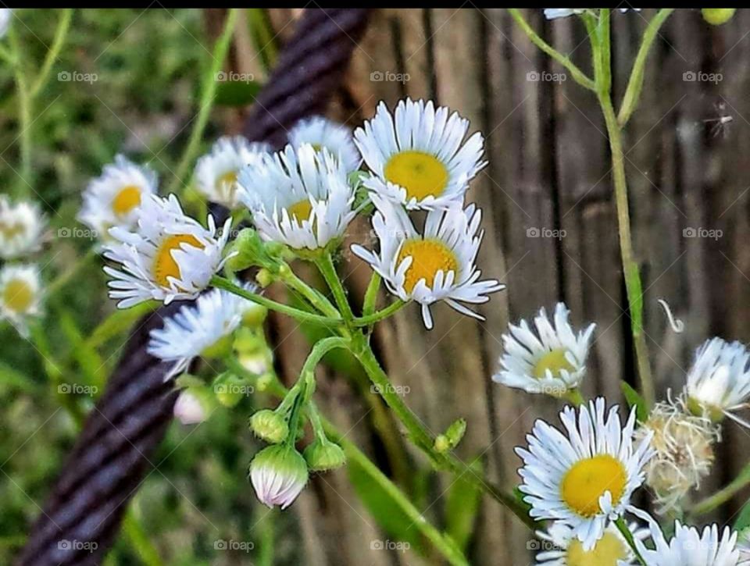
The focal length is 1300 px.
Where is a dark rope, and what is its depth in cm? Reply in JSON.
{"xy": [137, 372], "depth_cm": 18.8}
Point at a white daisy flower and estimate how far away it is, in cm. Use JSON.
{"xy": [430, 258], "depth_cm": 16.0}
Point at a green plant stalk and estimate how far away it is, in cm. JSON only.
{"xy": [623, 209], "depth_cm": 19.5}
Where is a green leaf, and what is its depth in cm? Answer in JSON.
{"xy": [383, 507], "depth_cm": 20.4}
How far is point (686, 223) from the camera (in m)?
0.197
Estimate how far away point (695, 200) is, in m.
0.196
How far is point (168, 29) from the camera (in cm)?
20.9
